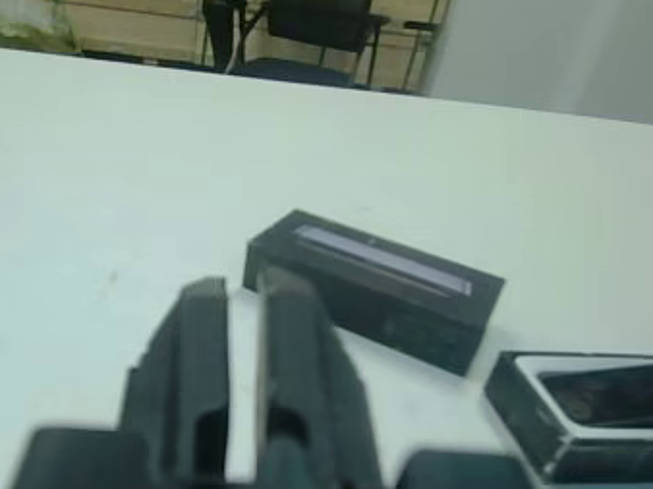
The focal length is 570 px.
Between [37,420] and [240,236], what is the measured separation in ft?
0.568

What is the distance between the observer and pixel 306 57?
2861mm

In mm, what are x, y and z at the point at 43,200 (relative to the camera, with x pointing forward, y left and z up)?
(335, 172, 28)

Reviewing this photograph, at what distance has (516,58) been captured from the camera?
2884 millimetres

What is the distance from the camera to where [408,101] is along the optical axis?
0.700 metres

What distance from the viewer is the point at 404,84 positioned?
10.363 ft

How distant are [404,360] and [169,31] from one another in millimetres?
2726

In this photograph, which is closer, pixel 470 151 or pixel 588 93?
pixel 470 151

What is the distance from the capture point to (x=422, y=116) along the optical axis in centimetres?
64.3

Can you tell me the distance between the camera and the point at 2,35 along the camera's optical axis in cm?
213.3

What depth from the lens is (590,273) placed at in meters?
0.378

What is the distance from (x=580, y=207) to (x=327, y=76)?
220.1 centimetres

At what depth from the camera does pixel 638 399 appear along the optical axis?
22.7cm

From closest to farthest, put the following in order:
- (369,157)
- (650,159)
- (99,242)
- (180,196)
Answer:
(99,242) → (180,196) → (369,157) → (650,159)

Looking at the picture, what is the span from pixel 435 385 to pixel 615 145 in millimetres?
520

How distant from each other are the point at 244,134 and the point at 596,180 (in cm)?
30.9

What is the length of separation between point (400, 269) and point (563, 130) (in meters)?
0.493

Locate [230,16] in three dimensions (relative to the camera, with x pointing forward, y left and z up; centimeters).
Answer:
(250.5, 40.5, 93.8)

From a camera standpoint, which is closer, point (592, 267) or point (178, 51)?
point (592, 267)

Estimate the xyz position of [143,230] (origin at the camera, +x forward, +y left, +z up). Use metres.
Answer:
(0.323, 0.105, 0.009)

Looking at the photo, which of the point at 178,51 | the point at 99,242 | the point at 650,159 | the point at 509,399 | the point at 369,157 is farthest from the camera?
the point at 178,51

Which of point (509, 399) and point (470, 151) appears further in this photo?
point (470, 151)

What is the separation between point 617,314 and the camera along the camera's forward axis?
341 millimetres
